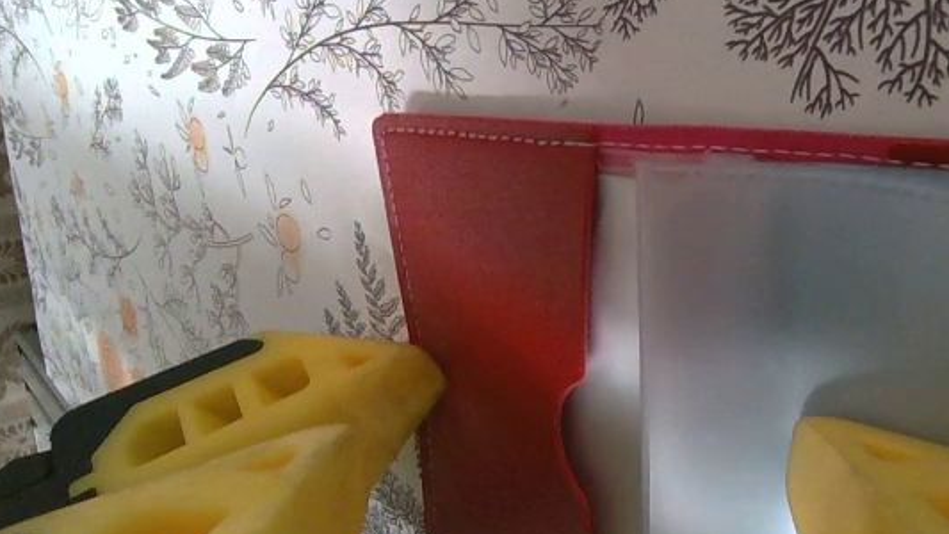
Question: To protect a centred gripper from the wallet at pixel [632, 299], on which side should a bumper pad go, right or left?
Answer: right

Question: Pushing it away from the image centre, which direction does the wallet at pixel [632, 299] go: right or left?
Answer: right

